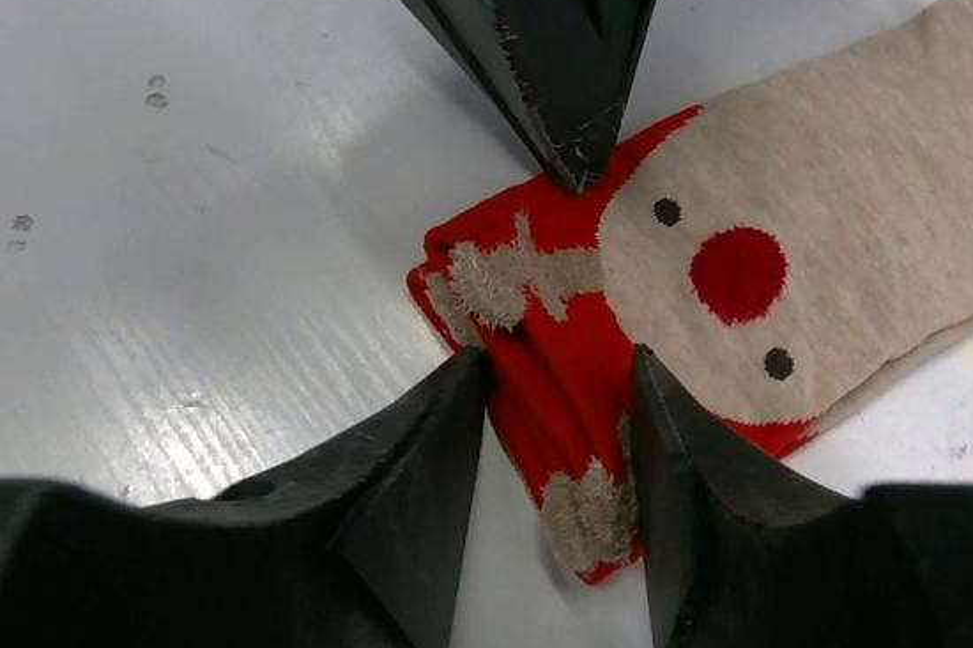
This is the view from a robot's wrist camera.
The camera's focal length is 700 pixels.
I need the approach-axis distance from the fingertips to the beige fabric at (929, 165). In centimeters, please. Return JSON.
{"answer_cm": 6.3}
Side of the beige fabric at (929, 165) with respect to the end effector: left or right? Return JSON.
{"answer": "right"}
